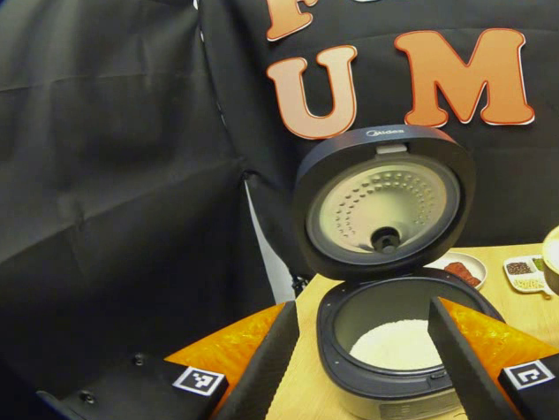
Q1. Distance from camera to the rice cooker at <398, 358>: does it exceed 80 cm? Answer yes or no.
A1. No.

Q2. need distance the spot at <487, 325> to the rice cooker at <398, 358>
I need it in centimeters. Number only.
A2. 32.5

Q3. Along the viewing direction, how far away is the spot at <452, 101>? I need it in centimeters. Number only.
A3. 55.8

